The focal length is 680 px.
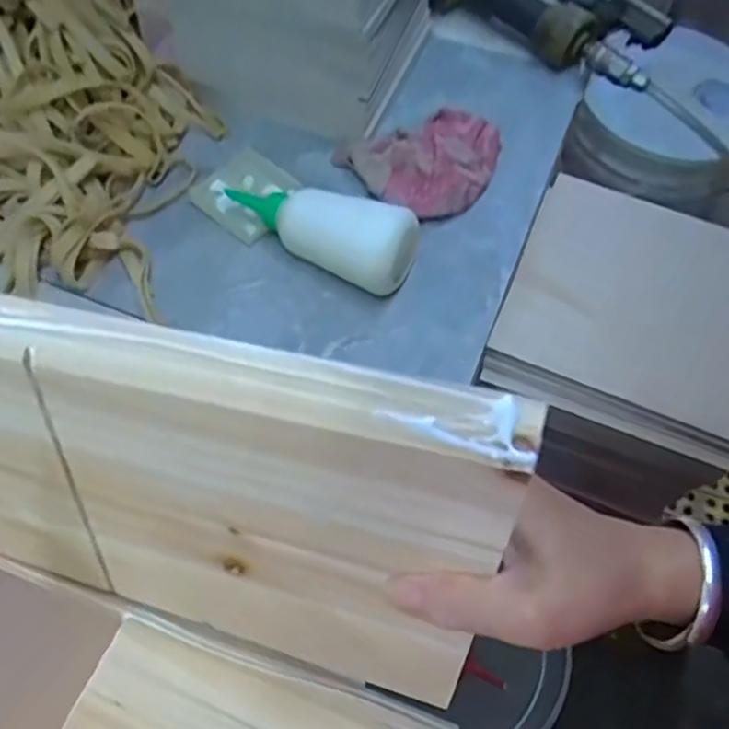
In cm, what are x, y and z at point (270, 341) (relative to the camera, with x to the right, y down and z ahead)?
(-7.2, -1.8, 51.5)

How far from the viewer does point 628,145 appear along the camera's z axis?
105.0 centimetres

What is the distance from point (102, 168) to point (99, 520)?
0.328 m

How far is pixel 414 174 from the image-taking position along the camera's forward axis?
1.808 feet

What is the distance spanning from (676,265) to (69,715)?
1.907 feet

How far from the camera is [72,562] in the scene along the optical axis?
1.263 ft

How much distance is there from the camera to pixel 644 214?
0.578 m

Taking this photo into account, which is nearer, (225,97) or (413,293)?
(413,293)

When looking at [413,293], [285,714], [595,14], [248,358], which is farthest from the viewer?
[595,14]

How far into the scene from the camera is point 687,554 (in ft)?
0.987

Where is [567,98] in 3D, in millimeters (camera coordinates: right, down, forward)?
(191, -250, 636)

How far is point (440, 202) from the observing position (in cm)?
54.9

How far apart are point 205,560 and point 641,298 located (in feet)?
1.667

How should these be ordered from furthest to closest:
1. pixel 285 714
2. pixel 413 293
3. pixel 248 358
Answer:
1. pixel 413 293
2. pixel 285 714
3. pixel 248 358

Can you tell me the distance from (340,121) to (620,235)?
270mm

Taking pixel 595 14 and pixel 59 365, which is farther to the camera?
pixel 595 14

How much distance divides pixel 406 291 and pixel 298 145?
0.626ft

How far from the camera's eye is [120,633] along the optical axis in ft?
1.283

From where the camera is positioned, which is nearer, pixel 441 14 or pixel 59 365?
pixel 59 365

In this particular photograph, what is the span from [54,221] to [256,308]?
0.538ft

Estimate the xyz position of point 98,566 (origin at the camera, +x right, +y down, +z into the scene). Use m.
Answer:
(-0.149, 0.113, 0.379)

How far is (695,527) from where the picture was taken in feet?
1.032

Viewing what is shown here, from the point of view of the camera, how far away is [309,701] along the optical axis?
0.374 m
